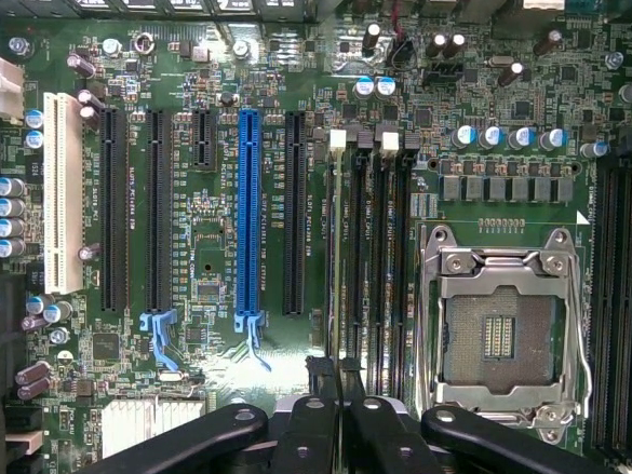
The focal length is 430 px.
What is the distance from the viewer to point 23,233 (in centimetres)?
19.3

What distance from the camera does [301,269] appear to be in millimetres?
195

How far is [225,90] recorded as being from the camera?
0.194m

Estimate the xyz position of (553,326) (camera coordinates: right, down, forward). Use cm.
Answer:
(11.1, 4.2, 19.7)

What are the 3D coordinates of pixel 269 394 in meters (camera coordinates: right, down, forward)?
(-0.022, 0.074, 0.199)

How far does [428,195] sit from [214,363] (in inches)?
4.97

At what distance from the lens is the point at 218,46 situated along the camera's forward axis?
0.193 meters

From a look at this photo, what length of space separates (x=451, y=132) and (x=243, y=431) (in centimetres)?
15.8

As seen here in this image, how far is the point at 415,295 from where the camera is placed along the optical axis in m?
0.197

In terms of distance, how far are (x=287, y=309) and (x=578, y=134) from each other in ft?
0.516

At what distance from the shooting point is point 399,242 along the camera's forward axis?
196 mm

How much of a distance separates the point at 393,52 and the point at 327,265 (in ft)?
0.326

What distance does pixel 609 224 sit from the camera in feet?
0.644

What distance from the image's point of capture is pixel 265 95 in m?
0.194

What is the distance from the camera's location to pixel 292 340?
0.198 meters

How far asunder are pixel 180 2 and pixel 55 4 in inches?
2.16

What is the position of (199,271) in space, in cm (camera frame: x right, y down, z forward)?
(-5.4, 1.6, 19.7)

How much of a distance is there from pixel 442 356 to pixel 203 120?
0.153 m
